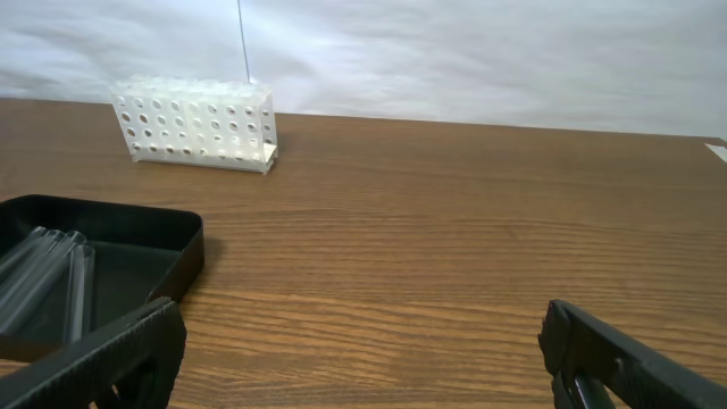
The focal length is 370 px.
Query: Is the test tube at pixel <80, 307> within a radius of 180 mm around the gripper fingertips? Yes or no?
Result: no
